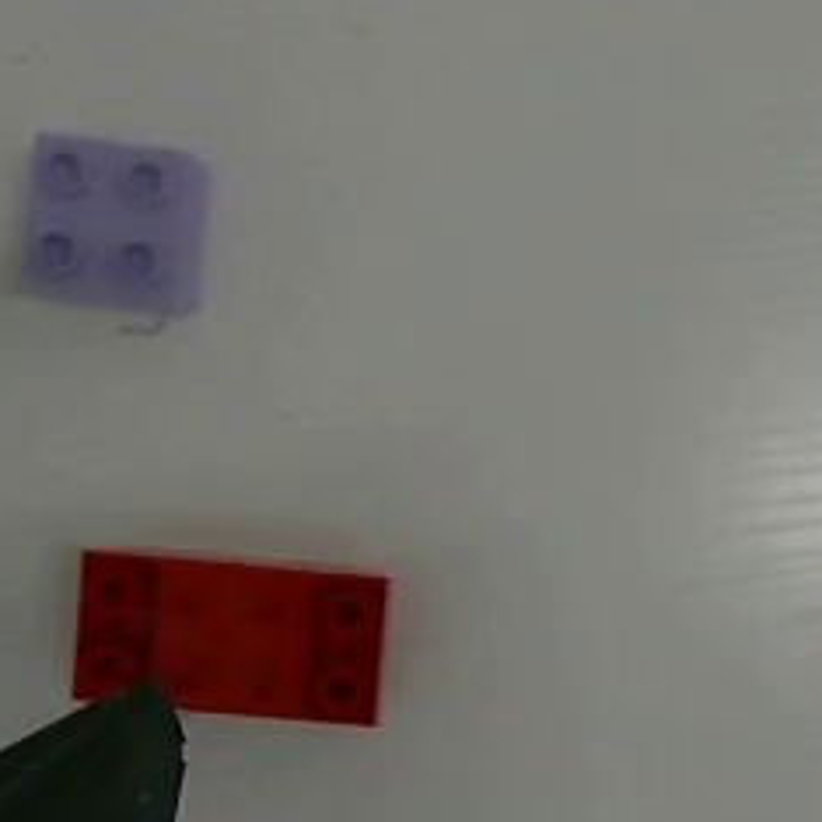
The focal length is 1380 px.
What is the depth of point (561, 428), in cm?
29.8
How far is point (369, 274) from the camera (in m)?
0.293
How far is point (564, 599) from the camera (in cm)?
30.1
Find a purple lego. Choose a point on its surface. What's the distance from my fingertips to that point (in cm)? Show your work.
Where the fingertips would meet: at (531, 718), depth ≈ 14.9 cm
Purple lego: at (117, 211), depth ≈ 27.8 cm
Forward = object depth - fingertip depth = 27.8 - 14.9 = 12.9 cm
Right of the fingertips ≈ -9.0 cm
Down from the fingertips ≈ -8.7 cm
Total distance = sqrt(forward^2 + right^2 + down^2) = sqrt(12.9^2 + (-9.0)^2 + (-8.7)^2) = 18.0 cm
